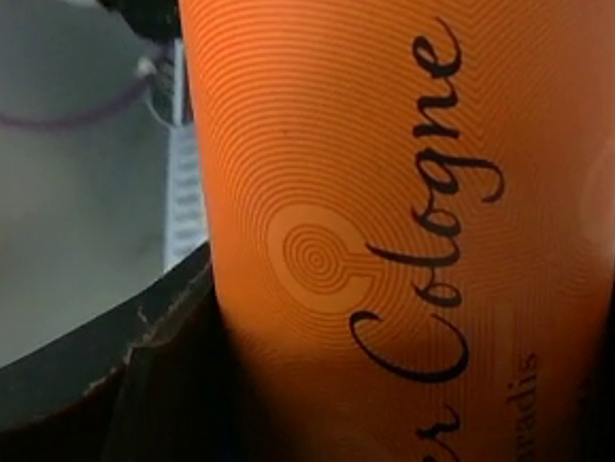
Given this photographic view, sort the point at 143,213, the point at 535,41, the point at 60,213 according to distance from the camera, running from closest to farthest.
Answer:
the point at 535,41, the point at 143,213, the point at 60,213

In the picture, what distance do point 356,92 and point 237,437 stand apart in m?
0.062

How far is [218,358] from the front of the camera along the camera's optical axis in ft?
0.386

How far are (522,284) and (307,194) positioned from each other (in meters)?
0.025

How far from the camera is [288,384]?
10.3cm

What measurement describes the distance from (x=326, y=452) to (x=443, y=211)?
0.036 metres

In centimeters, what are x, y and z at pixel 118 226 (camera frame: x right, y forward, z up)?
(-11.9, 55.9, 0.4)

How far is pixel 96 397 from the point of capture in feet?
0.268

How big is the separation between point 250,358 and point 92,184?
1.645 ft

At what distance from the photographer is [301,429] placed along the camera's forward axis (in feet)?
0.344

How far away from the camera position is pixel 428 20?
0.250ft

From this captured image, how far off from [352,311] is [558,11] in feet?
0.127

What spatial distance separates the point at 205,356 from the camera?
0.112 metres

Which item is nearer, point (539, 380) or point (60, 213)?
point (539, 380)

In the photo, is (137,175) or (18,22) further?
(18,22)

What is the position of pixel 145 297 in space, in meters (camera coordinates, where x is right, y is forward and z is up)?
(-0.020, 0.113, -0.008)

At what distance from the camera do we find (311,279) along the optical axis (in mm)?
93

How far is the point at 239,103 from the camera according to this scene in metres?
0.089

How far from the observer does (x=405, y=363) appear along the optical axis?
9.4 centimetres

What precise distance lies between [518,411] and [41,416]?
5.2cm

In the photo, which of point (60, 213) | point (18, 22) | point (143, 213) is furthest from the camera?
point (18, 22)

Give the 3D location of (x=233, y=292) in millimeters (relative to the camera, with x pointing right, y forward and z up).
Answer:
(-9, 106, -7)

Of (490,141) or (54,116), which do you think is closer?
(490,141)
